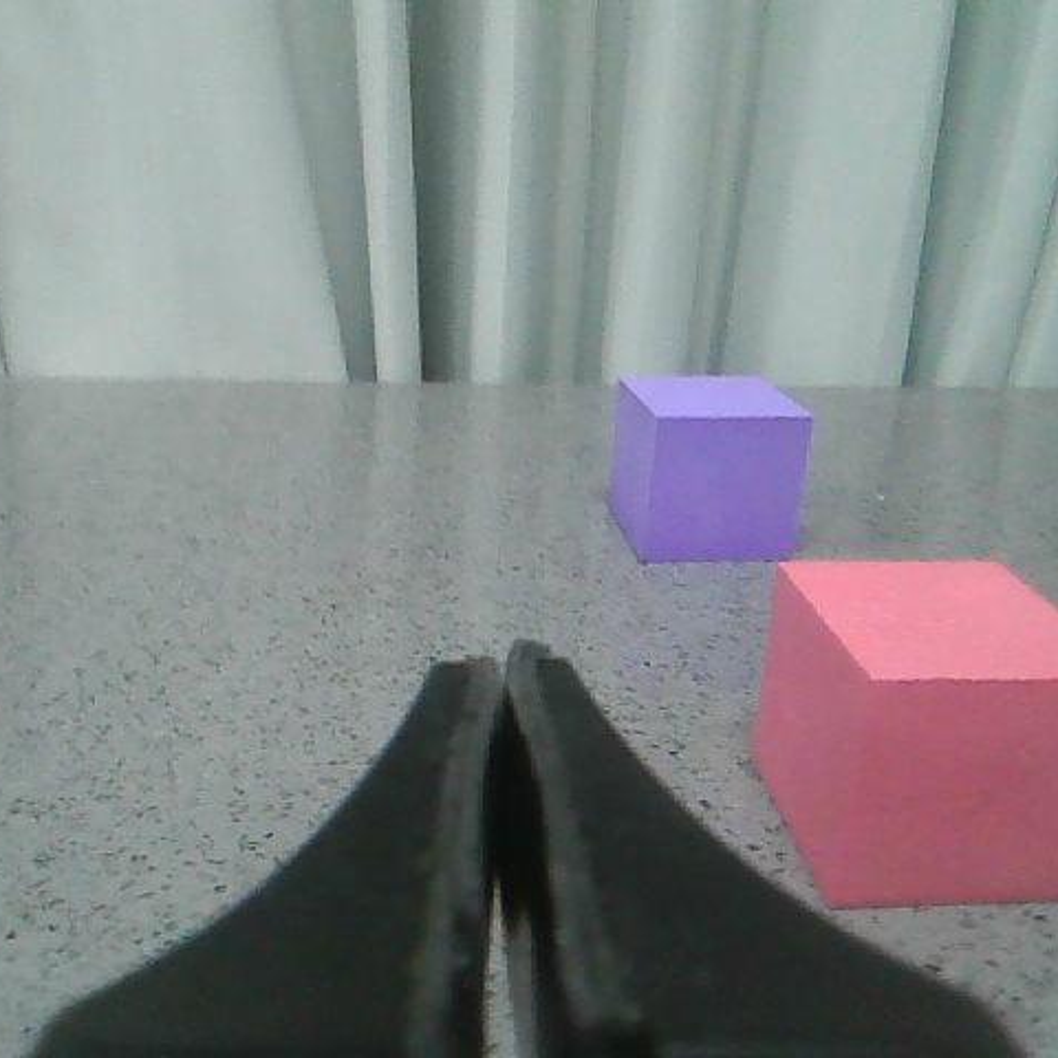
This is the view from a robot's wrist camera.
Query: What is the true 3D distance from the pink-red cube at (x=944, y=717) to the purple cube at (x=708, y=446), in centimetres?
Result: 18.5
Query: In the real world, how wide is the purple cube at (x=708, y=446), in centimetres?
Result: 7.7
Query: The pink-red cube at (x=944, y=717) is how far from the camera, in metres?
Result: 0.229
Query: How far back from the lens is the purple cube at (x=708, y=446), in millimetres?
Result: 402
